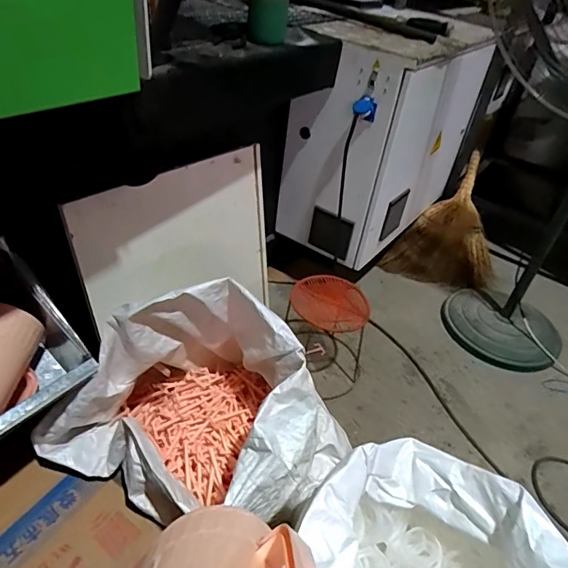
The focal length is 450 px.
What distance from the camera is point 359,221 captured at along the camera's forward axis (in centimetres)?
138.2

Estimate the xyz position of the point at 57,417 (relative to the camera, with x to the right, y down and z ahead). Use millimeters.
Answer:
(-419, 247, 841)

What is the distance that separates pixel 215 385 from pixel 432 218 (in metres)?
1.217

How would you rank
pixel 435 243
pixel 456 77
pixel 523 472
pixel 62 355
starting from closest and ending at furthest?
pixel 62 355 < pixel 523 472 < pixel 456 77 < pixel 435 243

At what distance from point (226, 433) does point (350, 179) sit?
785mm

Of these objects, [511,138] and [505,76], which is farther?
[511,138]

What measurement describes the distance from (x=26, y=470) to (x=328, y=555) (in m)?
0.644

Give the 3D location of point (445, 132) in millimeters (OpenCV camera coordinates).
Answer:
(563, -527, 1585)

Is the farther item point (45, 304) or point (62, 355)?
point (62, 355)

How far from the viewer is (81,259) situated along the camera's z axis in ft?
3.133

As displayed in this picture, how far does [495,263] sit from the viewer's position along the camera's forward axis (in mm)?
1883

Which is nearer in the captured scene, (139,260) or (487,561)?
(487,561)

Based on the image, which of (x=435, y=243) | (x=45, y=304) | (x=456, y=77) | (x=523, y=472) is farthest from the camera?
(x=435, y=243)

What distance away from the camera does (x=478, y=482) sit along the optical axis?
61.8cm

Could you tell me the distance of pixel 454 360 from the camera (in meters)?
1.480

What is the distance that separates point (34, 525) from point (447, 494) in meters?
0.723

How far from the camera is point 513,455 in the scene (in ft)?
4.008

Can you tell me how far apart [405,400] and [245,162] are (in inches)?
32.11

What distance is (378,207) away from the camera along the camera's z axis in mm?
1380

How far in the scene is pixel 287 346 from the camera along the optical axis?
2.640ft

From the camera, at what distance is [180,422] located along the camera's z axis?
3.146 ft

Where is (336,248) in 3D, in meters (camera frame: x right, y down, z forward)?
(0.165, -0.112, 1.442)

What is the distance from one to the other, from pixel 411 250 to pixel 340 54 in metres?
0.904
